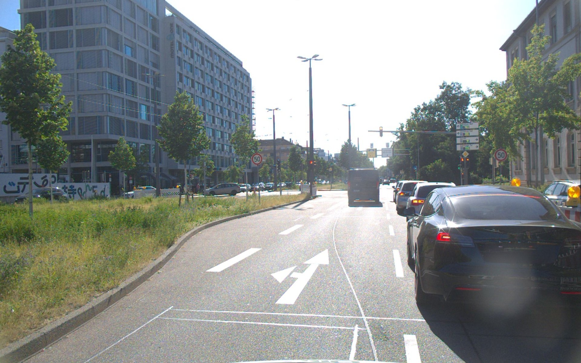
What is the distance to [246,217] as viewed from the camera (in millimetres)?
20482

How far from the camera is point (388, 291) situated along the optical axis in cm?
681

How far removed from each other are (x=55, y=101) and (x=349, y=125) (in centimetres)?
6376

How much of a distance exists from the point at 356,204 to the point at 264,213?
346 inches

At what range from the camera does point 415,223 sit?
8.64 meters

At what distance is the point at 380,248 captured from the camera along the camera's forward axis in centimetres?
1108

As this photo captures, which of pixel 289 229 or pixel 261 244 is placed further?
pixel 289 229

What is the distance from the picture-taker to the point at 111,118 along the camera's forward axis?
72.4 metres

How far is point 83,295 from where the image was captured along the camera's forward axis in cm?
614

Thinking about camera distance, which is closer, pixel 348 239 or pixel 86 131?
pixel 348 239

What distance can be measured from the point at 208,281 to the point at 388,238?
21.6ft

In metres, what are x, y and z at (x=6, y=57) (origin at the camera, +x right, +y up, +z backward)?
(-7.51, 3.01, -12.68)

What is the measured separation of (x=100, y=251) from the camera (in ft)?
30.7

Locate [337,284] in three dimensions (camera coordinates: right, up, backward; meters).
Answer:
(0.63, -1.51, -7.31)

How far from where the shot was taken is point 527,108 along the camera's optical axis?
21895 mm

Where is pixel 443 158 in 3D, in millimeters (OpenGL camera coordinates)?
(24135, 3183, -79774)

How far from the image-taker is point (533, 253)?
497 centimetres

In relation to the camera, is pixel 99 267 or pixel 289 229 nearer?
pixel 99 267

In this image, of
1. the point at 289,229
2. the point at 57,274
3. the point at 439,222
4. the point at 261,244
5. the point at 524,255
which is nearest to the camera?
the point at 524,255

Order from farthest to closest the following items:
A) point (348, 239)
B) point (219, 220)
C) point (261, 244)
point (219, 220) > point (348, 239) > point (261, 244)

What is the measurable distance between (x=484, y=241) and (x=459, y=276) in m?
0.42

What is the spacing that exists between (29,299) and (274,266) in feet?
13.4

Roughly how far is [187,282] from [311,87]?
39.0m
